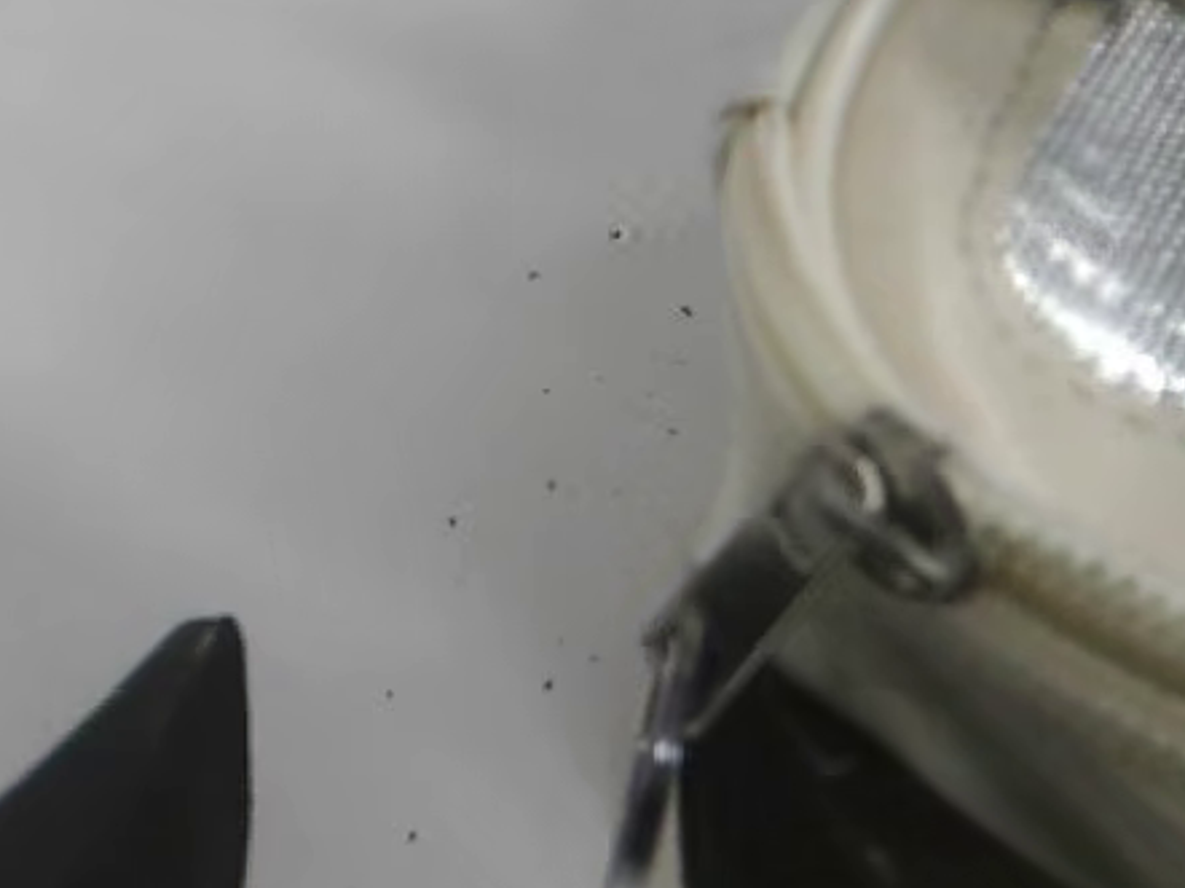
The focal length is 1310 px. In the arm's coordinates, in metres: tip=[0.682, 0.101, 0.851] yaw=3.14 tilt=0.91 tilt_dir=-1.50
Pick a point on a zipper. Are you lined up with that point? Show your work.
Zipper: pixel (1081, 588)
Where the gripper would land if it went straight down: (510, 869)
Offset right in the picture ≈ 0.040 m
Offset up in the picture ≈ -0.007 m, after correcting for the viewing angle (in raw pixels, the point is above the landing spot)
Picture right, in the arm's axes = (cos(yaw), sin(yaw)) = (cos(3.14), sin(3.14)) = (-1.000, 0.002)
Picture up, in the arm's axes = (-sin(yaw), cos(yaw)) = (-0.002, -1.000)
Move = offset right × picture right + offset up × picture up = 0.040 × (-1.000, 0.002) + (-0.007) × (-0.002, -1.000) = (-0.040, 0.007) m
Goal = tip + move = (0.682, 0.101) + (-0.040, 0.007) = (0.642, 0.108) m
Distance to move = √((-0.040)² + 0.007²) = 0.041 m
Lined up (within 0.02 m)? 0.041 ≥ 0.02, so no
